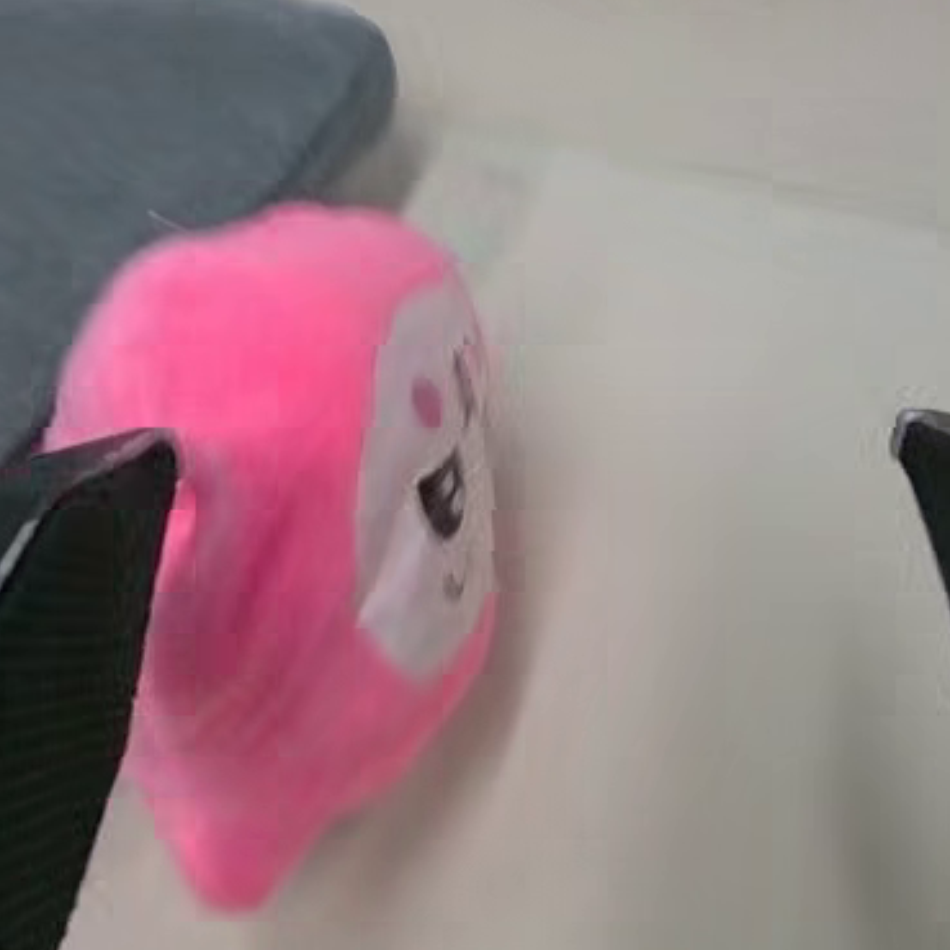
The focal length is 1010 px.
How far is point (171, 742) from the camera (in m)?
0.106
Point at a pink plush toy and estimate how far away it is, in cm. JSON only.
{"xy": [302, 341], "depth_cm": 11.8}
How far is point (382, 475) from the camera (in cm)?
11.8
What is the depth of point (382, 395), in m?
0.120
